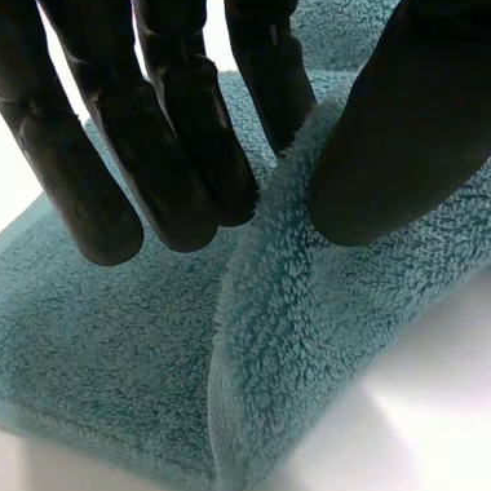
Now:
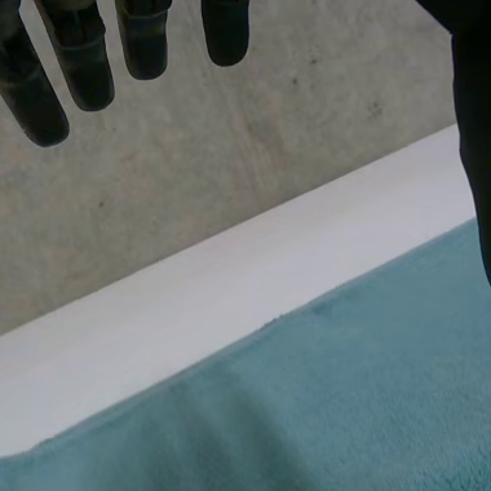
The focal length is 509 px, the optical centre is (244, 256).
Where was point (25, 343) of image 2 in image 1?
out of view
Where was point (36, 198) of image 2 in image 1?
out of view
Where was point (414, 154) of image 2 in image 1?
out of view
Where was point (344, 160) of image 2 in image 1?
out of view
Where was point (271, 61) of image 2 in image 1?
out of view
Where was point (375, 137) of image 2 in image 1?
out of view
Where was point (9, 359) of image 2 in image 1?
out of view
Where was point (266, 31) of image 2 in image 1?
out of view
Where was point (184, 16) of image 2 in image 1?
out of view
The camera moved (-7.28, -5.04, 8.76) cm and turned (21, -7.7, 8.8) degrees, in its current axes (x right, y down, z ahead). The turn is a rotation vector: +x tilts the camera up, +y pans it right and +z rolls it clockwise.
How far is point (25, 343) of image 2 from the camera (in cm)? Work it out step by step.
In image 1: out of view, so can't triangulate
Estimated depth ≈ 57.7 cm
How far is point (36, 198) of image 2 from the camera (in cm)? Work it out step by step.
In image 1: out of view, so can't triangulate
Estimated depth ≈ 61.7 cm
